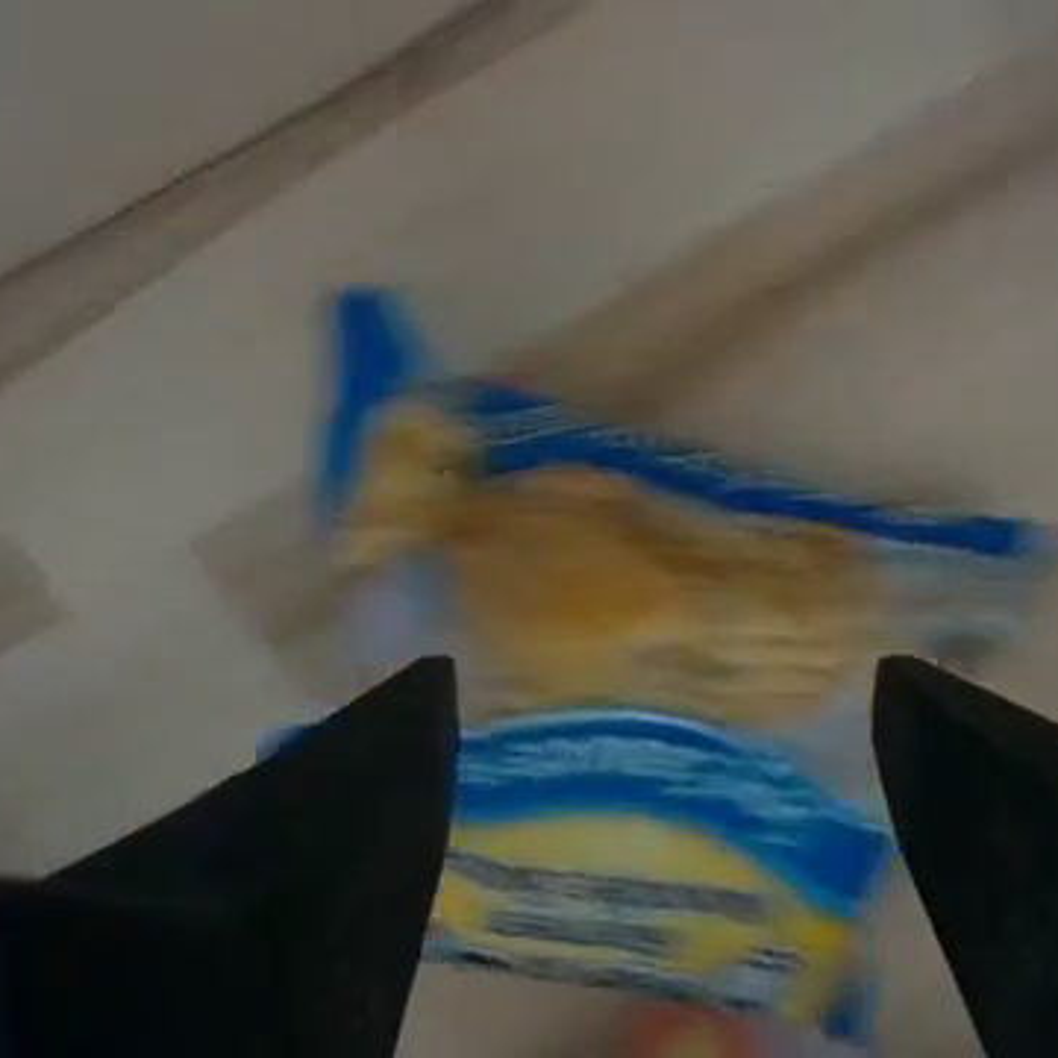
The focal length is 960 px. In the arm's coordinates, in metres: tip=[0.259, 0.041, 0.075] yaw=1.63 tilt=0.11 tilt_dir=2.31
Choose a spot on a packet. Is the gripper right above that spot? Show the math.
Packet: at (645, 601)
Spot straight below the gripper: (628, 573)
Gap right in the image ≈ 0.003 m
Gap up in the image ≈ -0.004 m
Image right, in the arm's axes = (cos(yaw), sin(yaw)) = (cos(1.63), sin(1.63)) = (-0.059, 0.998)
Image up, in the arm's axes = (-sin(yaw), cos(yaw)) = (-0.998, -0.059)
Move = gap right · image right + gap up · image up = 0.003 · (-0.059, 0.998) + (-0.004) · (-0.998, -0.059) = (0.004, 0.003) m
Goal = tip + move = (0.259, 0.041) + (0.004, 0.003) = (0.263, 0.044) m
Distance to move = √(0.004² + 0.003²) = 0.005 m
Lined up (within 0.02 m)? 0.005 < 0.02, so yes
